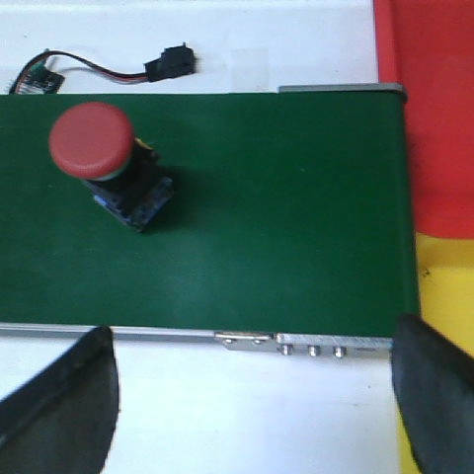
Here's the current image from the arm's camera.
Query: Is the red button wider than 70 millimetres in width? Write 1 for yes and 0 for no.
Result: 0
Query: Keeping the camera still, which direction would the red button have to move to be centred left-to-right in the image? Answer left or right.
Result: right
